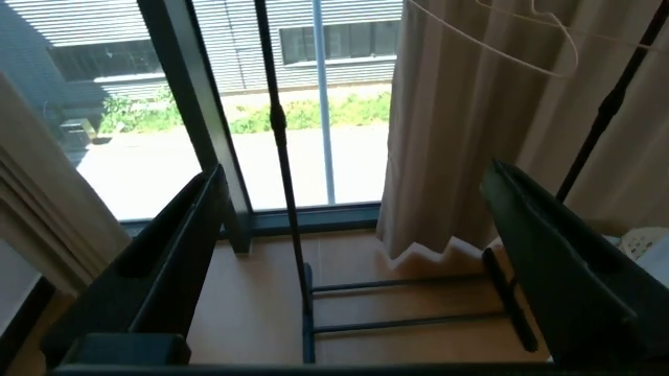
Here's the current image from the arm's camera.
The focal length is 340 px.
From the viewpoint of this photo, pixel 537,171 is 119.9 cm away.
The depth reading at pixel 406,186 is 115.1 cm.
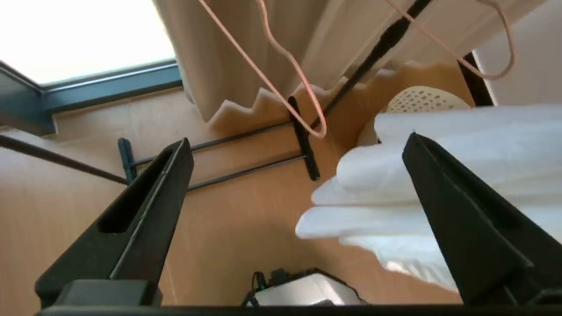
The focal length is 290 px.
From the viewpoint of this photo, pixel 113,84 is 120.8 cm away.
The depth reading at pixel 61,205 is 115.9 cm.
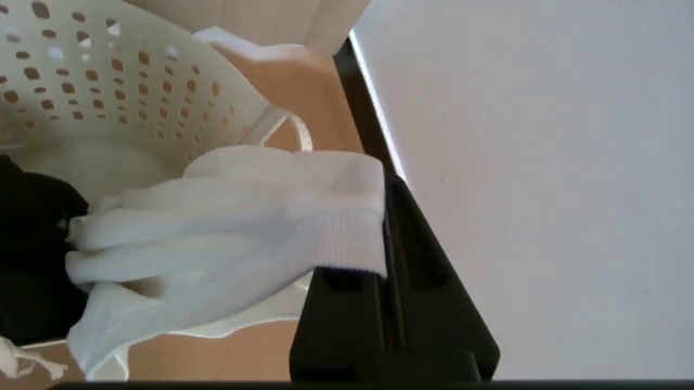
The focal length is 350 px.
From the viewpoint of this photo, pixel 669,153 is 40.4 cm away.
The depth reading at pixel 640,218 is 43.6 cm.
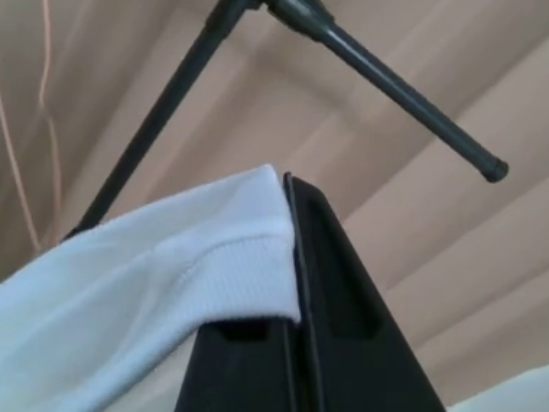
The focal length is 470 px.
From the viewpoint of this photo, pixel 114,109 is 68.2 cm away.
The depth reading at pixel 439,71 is 63.6 cm.
